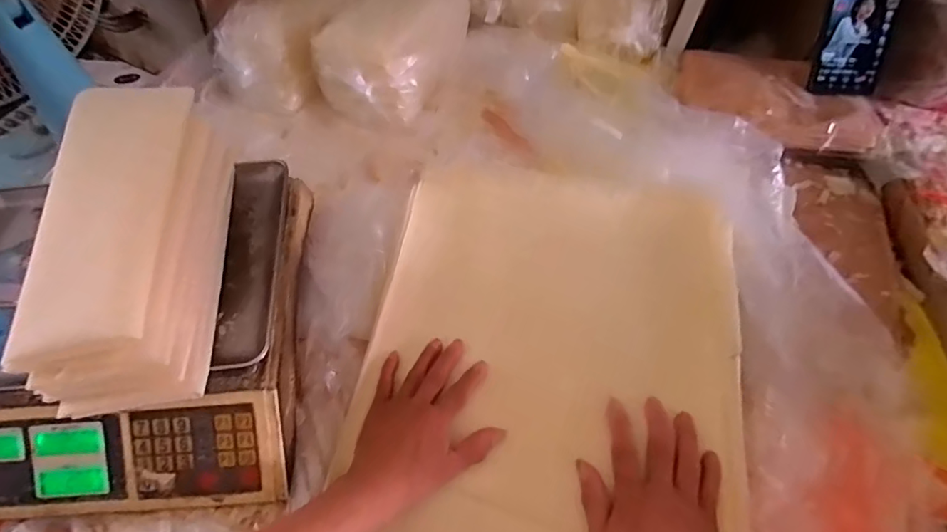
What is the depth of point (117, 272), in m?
0.377
